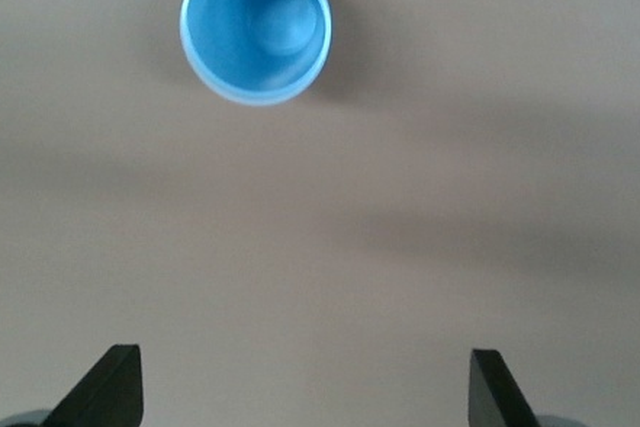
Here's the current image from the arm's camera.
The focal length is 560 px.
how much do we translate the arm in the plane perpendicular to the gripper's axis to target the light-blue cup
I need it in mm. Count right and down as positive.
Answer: [-51, -129]
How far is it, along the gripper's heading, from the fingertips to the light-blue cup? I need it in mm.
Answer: 239
